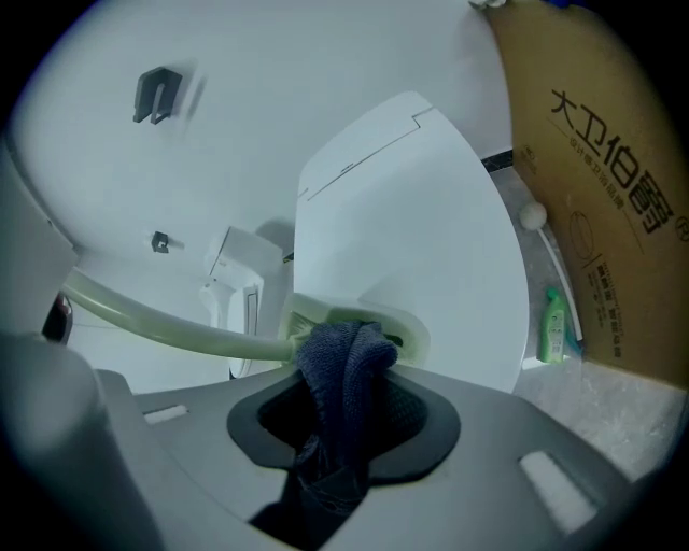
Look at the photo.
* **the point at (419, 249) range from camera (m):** 0.192
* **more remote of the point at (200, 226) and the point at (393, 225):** point at (200, 226)
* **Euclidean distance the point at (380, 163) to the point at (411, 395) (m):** 0.336
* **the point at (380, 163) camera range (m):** 0.259
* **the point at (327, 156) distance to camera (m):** 0.384
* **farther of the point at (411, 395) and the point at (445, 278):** point at (445, 278)
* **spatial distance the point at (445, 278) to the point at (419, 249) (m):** 0.049
